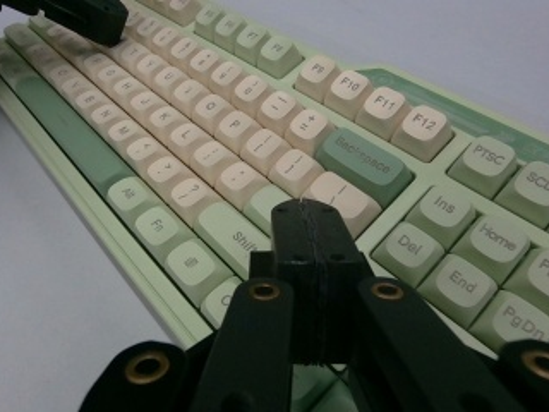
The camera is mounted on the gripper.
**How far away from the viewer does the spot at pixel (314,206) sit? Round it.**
About 0.11 meters

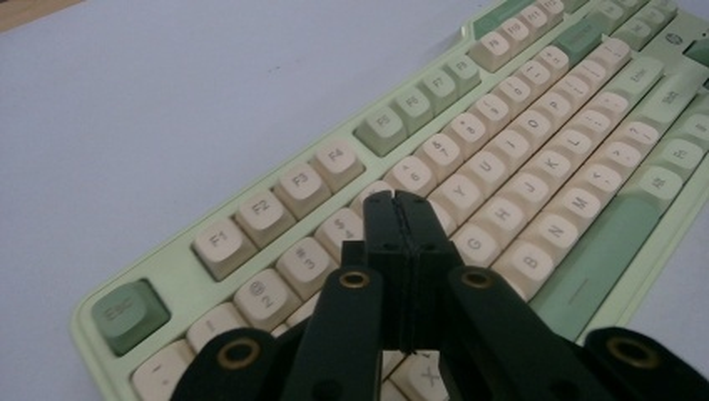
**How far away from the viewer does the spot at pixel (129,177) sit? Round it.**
About 0.19 meters

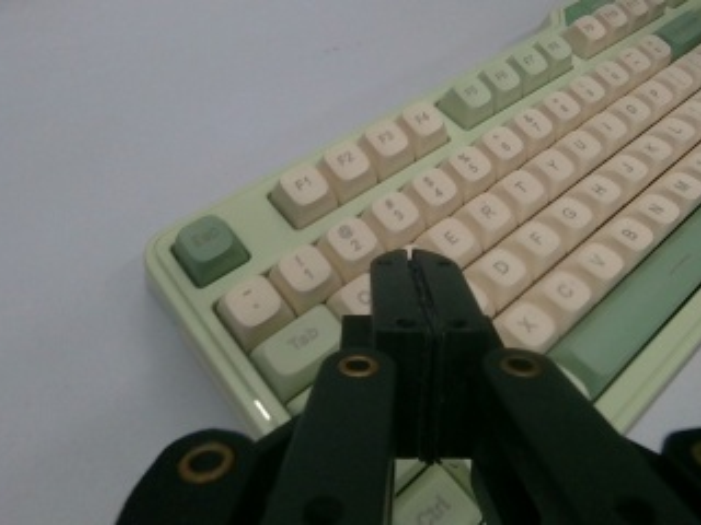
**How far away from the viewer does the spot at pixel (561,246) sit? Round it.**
About 0.16 meters

